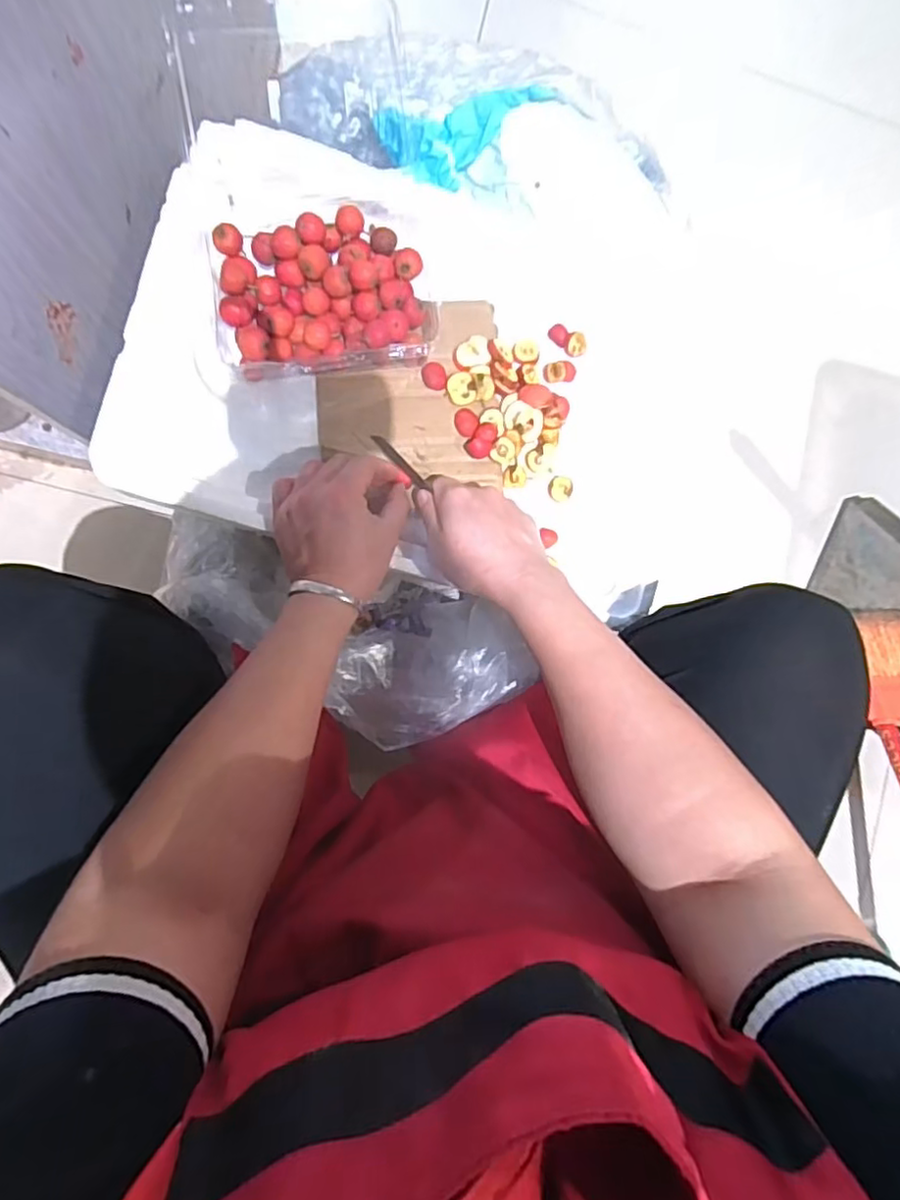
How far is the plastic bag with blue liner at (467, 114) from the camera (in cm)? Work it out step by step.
Opposite edges: (277, 104), (657, 154)
Physical size ~ 32.6 cm
Size in the image = sqrt((657 - 277)**2 + (154 - 104)**2) = 383 px
Focal length ~ 640 px
Depth = focal length * physical size / size in the image = 640 * 32.6 / 383 = 54.5 cm
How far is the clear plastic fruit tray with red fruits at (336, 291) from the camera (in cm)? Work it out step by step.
Opposite edges: (217, 296), (423, 268)
Physical size ~ 16.1 cm
Size in the image = sqrt((423 - 217)**2 + (296 - 268)**2) = 208 px
Depth = focal length * physical size / size in the image = 640 * 16.1 / 208 = 49.5 cm
